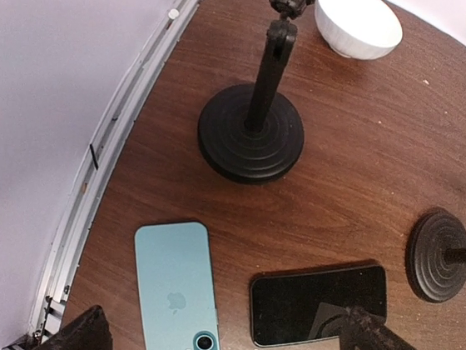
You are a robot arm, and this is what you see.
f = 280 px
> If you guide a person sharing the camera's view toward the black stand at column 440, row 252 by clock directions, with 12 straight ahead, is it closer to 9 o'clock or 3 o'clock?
3 o'clock
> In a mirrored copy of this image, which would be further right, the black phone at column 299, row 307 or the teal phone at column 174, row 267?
the teal phone
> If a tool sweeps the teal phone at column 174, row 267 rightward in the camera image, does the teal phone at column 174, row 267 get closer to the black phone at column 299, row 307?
yes
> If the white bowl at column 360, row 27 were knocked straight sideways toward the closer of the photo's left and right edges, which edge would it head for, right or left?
right
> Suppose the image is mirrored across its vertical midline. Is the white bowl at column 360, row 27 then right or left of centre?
left
